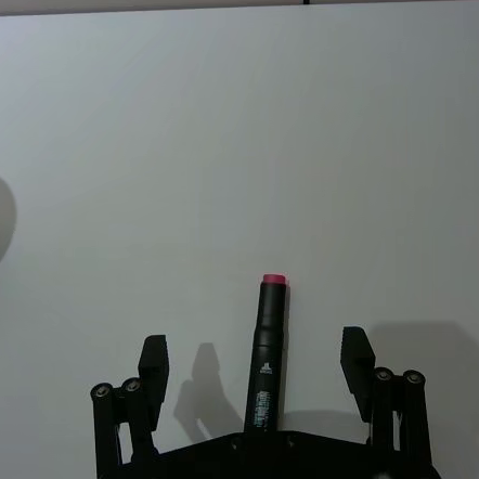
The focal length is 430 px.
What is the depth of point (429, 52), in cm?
28.9
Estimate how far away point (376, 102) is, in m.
0.279
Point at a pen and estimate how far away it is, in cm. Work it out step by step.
Position in the image: (266, 354)
Edges: (252, 352), (284, 355)
Apparent size = sqrt((284 - 252)**2 + (355 - 352)**2) = 32 px
Actual size ~ 1.5 cm
Depth = focal length * actual size / apparent size = 430 * 1.5 / 32 = 20.2 cm
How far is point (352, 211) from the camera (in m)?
0.252
